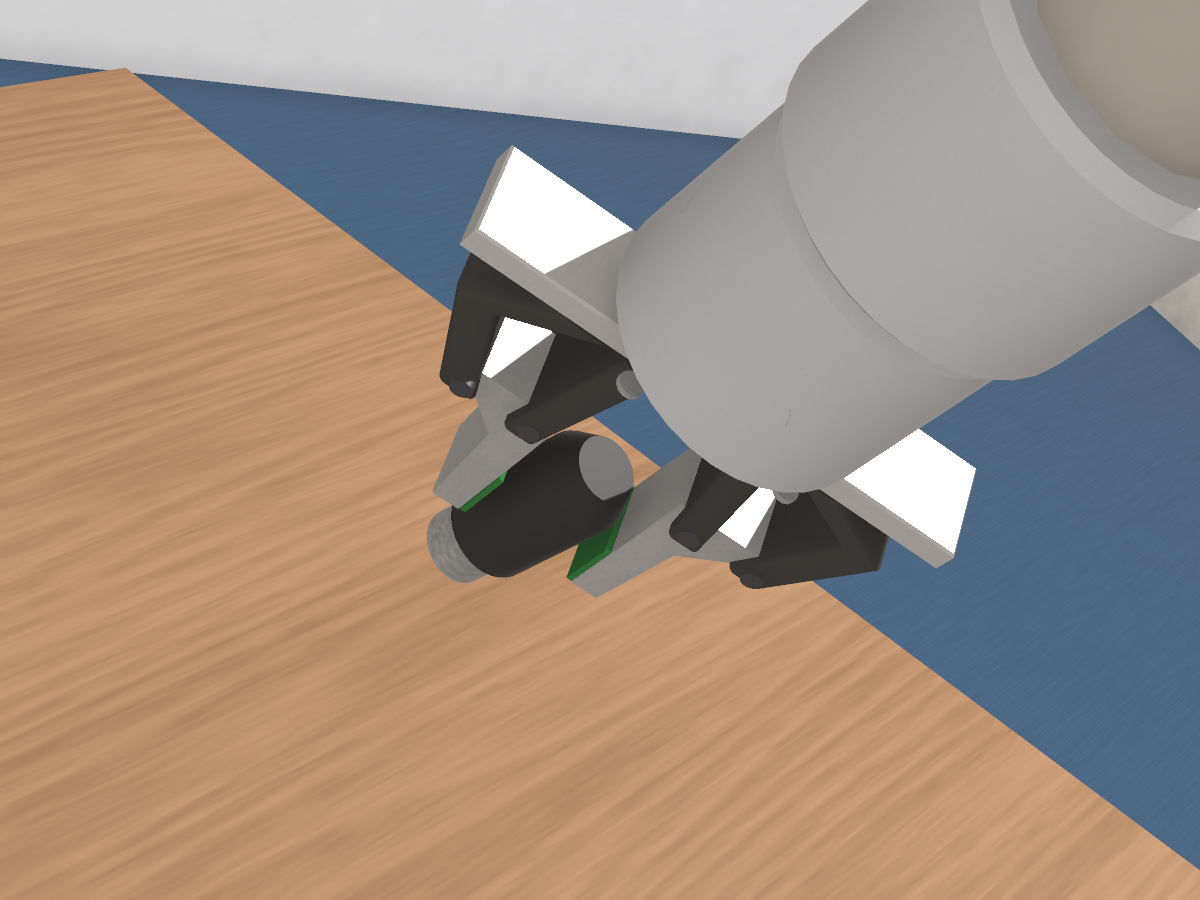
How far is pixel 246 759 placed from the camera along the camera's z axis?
621mm

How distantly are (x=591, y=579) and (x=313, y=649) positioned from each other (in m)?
0.156

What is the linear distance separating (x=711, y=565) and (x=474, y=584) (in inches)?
3.53

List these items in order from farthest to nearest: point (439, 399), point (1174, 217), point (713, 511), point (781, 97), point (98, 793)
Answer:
1. point (781, 97)
2. point (439, 399)
3. point (98, 793)
4. point (713, 511)
5. point (1174, 217)

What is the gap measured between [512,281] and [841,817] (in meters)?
0.273

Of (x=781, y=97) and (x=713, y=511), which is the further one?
(x=781, y=97)

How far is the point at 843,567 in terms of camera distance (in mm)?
501

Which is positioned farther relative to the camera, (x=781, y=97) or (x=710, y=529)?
(x=781, y=97)

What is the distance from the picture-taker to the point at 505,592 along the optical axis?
0.725m

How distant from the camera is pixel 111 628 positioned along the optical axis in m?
0.640

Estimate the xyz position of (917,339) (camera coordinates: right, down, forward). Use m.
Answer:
(0.049, -0.017, 0.417)

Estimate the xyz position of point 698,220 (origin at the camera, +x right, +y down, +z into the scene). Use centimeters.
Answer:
(1.6, -3.8, 44.6)

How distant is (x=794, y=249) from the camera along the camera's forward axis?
42.5cm

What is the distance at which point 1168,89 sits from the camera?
377mm

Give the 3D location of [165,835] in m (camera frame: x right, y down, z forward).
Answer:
(-0.094, 0.083, 0.587)

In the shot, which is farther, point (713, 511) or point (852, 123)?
point (713, 511)

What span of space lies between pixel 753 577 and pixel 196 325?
12.11 inches

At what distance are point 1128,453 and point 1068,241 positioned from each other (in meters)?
2.667

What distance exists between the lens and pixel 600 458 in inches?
20.31

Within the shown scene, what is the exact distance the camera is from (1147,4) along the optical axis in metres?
0.372

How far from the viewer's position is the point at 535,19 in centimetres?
300.0

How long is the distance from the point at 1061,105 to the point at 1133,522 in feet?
8.315

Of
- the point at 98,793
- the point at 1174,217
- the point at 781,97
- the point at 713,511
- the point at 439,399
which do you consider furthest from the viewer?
the point at 781,97
